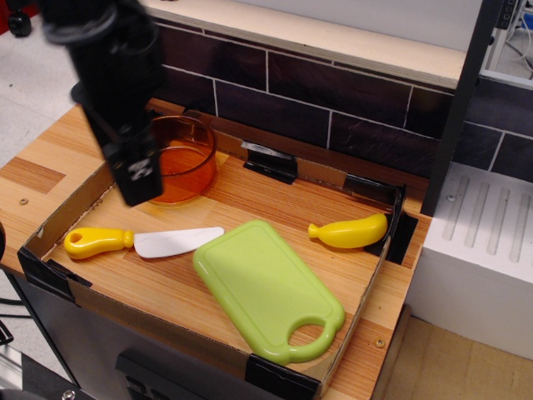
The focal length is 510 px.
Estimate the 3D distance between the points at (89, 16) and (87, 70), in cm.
3.0
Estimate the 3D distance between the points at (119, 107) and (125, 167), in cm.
3.4
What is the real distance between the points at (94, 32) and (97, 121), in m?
0.095
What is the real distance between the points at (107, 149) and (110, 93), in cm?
3.2
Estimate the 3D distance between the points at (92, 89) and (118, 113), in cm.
1.9
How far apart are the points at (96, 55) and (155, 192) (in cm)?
9.3
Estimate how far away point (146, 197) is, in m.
0.326
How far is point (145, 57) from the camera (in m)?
0.286
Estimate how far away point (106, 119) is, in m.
0.282
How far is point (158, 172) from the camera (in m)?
0.307
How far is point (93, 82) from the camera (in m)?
0.280
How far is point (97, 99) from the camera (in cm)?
28.7
